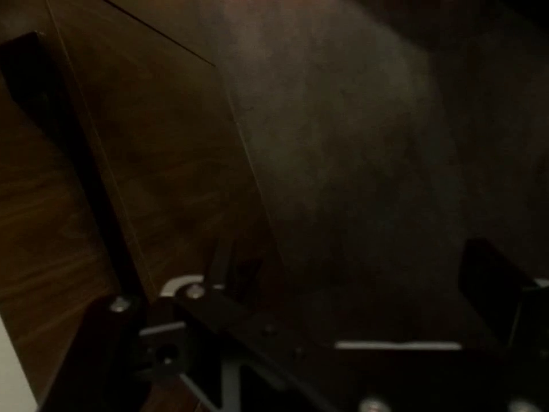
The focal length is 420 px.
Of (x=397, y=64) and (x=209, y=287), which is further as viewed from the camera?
(x=397, y=64)

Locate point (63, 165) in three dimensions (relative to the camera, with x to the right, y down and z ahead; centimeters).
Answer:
(-15.0, -2.9, 29.7)

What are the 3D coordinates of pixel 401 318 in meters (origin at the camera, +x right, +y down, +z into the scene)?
(0.311, 0.277, 1.038)

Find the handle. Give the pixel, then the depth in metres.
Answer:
(86, 171), 0.279 metres

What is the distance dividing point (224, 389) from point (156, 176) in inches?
14.33

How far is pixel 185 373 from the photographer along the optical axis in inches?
4.52

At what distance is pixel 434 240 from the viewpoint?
99.4cm

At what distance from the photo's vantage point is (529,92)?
0.918 m

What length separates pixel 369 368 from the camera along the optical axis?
0.089 metres

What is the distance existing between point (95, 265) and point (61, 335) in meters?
0.059

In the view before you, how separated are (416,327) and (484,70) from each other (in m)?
0.615

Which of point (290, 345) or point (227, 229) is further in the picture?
point (227, 229)

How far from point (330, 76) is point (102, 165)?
0.732 m

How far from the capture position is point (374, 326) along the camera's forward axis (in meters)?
1.050

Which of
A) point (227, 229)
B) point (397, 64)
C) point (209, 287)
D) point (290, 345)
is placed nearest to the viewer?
point (290, 345)

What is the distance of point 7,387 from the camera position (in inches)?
8.07

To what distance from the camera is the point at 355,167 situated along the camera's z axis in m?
0.989

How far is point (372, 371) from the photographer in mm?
88
